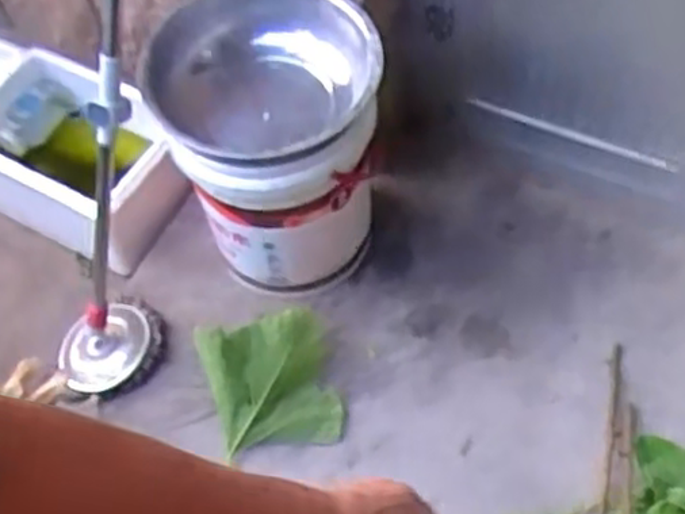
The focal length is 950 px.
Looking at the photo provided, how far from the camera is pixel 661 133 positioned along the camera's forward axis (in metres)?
1.52

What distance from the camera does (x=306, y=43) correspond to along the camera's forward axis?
1433 millimetres

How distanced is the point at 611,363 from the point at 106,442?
115.0 centimetres

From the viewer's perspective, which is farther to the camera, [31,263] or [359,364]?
[31,263]

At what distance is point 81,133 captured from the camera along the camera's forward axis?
187.6cm

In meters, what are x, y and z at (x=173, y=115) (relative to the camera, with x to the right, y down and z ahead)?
(-0.254, -0.213, 1.422)

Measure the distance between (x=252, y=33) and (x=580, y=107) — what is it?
0.55 meters

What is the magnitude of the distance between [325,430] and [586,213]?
0.59 meters

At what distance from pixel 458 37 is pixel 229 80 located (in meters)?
0.40

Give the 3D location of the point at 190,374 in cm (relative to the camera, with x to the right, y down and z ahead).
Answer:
(-26.3, 20.2, 164.7)

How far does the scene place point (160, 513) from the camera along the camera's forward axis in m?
0.54

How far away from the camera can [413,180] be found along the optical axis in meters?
1.77

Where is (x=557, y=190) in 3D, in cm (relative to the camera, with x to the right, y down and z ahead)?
(37.5, -11.7, 165.3)

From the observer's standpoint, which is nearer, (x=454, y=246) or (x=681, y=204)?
(x=681, y=204)

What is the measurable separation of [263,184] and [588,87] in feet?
1.87

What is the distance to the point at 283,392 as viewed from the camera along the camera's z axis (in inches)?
62.66

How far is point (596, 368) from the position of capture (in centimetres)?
152.7

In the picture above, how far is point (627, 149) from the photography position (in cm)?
156.9

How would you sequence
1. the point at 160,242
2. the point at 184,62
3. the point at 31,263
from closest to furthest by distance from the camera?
the point at 184,62 < the point at 160,242 < the point at 31,263

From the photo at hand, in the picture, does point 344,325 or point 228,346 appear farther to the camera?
point 344,325

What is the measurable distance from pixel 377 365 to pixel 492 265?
0.922ft

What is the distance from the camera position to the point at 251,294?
1660mm

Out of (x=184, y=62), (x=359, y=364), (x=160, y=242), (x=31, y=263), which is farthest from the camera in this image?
(x=31, y=263)
